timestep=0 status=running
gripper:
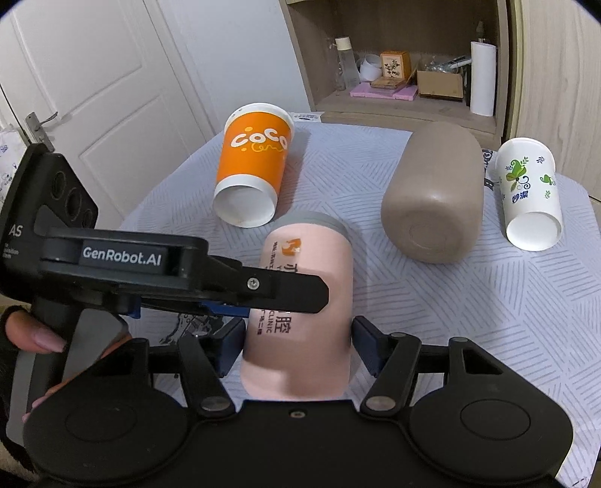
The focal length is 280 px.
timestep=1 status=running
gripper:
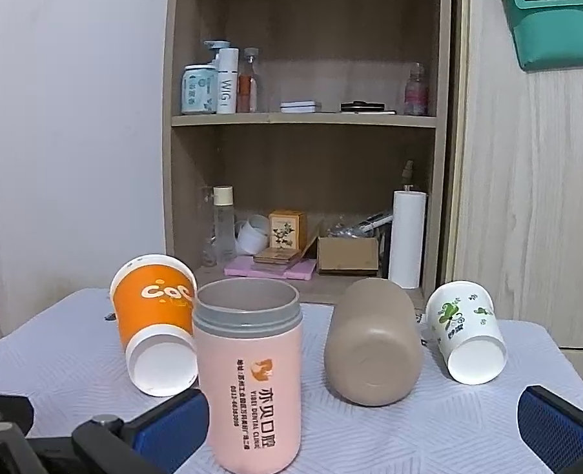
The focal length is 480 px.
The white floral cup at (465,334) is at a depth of 37.4 cm.
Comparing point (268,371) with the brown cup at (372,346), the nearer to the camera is point (268,371).
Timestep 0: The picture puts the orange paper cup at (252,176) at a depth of 23.8 cm.
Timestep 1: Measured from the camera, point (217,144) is 107.0 cm away.
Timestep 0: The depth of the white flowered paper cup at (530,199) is 15.3 cm.
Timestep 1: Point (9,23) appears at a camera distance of 123.6 cm.
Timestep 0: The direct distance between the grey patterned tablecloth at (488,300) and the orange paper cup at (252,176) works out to 21.9 cm.
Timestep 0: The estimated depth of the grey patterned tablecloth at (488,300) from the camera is 16.8 cm.
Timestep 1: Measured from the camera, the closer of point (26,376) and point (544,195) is point (26,376).
